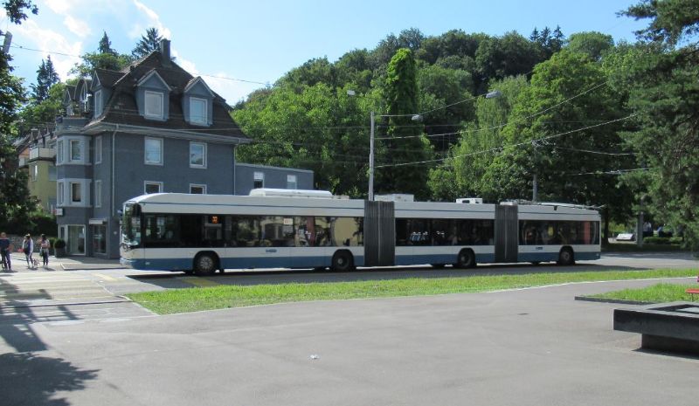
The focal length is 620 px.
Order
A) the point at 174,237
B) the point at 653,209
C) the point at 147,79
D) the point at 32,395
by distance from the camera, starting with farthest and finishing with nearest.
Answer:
the point at 147,79 > the point at 174,237 > the point at 653,209 > the point at 32,395

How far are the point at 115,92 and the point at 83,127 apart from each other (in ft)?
11.1

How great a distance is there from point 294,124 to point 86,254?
2201 centimetres

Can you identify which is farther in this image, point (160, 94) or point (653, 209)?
point (160, 94)

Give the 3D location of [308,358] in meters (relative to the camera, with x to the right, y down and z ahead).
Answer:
(-0.54, 2.07, 8.25)

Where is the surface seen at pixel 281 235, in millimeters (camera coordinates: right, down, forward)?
(-2746, 1311, 25078)

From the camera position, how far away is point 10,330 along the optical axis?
10836 millimetres

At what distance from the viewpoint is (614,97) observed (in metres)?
49.9

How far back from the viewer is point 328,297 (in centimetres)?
1548

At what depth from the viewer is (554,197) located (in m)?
49.2

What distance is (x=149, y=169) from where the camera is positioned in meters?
39.5

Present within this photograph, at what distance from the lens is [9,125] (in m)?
12.9

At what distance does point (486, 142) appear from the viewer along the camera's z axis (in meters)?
64.9

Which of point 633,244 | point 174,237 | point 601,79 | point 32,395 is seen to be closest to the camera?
point 32,395

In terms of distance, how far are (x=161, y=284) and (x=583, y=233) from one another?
22967 mm

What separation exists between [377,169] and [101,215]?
25.5 metres

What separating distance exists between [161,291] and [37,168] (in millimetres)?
53844

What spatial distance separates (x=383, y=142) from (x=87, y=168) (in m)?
27.3

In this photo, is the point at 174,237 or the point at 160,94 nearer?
the point at 174,237

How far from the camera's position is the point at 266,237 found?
24750 mm

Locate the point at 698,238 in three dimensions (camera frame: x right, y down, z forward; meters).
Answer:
(8.21, 0.84, 14.54)

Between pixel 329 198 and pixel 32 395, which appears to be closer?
pixel 32 395

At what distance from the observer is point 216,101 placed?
1715 inches
